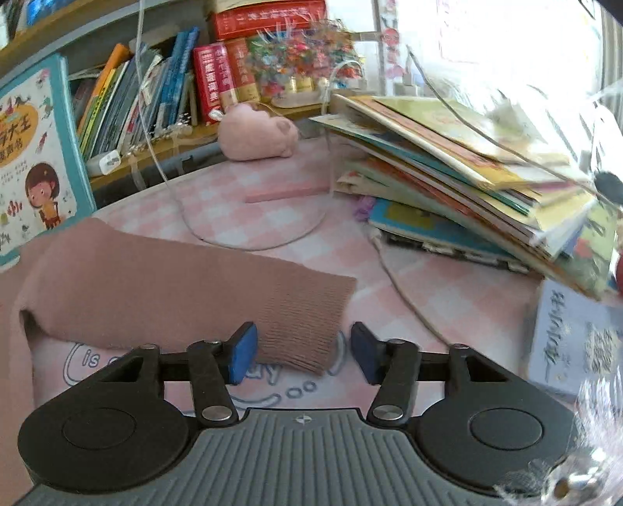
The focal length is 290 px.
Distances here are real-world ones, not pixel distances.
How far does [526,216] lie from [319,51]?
41.7 centimetres

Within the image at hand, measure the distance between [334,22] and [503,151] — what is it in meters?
0.401

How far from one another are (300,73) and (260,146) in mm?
170

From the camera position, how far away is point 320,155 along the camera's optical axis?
0.370m

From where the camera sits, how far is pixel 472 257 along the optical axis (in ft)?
0.646

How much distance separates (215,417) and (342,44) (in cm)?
53.5

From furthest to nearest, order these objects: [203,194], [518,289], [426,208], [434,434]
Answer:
[203,194]
[426,208]
[518,289]
[434,434]

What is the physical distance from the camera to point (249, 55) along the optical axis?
1.261 ft

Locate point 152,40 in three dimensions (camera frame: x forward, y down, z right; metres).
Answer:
(0.337, -0.371, -0.252)

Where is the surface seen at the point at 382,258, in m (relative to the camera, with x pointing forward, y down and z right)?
(0.212, -0.001, 0.060)

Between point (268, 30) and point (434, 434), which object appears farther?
point (268, 30)

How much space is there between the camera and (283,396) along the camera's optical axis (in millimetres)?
145

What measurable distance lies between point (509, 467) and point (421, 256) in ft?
0.623

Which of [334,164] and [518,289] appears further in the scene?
[334,164]

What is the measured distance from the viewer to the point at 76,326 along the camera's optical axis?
0.185 metres

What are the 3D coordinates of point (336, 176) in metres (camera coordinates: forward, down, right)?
(0.312, -0.093, 0.038)

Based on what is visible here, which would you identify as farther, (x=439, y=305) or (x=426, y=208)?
(x=426, y=208)

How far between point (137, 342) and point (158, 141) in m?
0.345

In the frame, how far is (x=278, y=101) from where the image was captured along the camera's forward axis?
1.448ft

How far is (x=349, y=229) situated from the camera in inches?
9.69

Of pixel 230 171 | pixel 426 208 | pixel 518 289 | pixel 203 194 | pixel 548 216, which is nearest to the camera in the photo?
pixel 548 216

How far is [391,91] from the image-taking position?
0.399 m

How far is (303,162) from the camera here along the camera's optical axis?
361 millimetres
